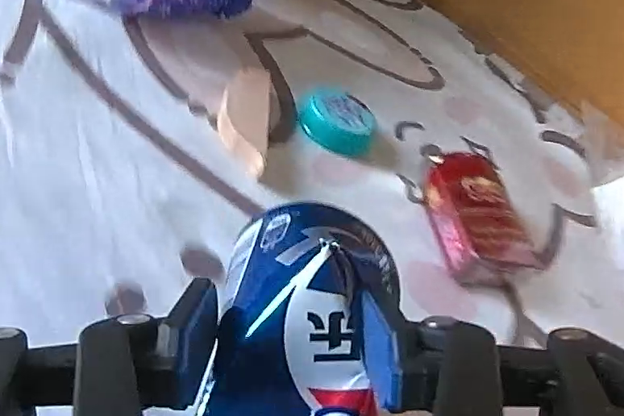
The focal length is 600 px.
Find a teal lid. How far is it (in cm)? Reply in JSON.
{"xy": [338, 119], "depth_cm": 36.5}
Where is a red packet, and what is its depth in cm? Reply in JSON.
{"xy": [480, 226], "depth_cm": 32.9}
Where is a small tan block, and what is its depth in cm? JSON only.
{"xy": [246, 122], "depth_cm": 32.7}
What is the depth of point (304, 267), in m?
0.135
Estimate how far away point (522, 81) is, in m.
0.551
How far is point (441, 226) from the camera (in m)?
0.342
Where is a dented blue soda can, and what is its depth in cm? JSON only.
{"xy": [303, 331], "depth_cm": 12.9}
